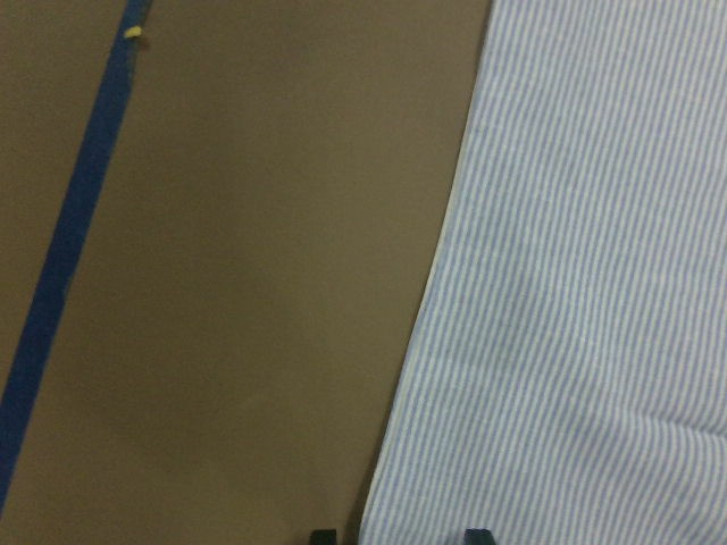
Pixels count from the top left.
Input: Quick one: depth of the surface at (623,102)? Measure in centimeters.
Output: 16.1 centimeters
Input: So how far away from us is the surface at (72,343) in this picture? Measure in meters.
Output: 0.159 meters
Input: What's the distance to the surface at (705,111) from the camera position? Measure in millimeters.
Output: 160 millimeters
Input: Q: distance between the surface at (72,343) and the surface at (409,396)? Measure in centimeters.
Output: 10.3 centimeters
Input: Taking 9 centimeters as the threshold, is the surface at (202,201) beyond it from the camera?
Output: yes
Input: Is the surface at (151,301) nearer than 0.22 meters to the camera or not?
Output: yes
